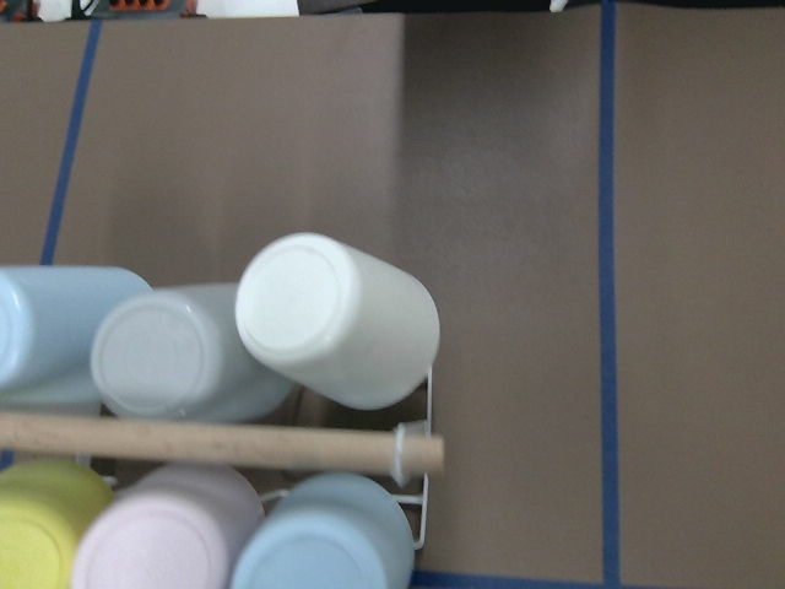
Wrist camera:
- For a 10 cm opening, is the cup at (x=331, y=315) narrow enough? Format: JSON
- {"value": true}
- how far is the wooden dowel at (x=265, y=447) from the cup at (x=331, y=315) in real life
Use centimetres. Format: JSON
- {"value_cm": 5.5}
- Length of the cup at (x=331, y=315), in centimetres? Format: JSON
- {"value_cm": 9.5}
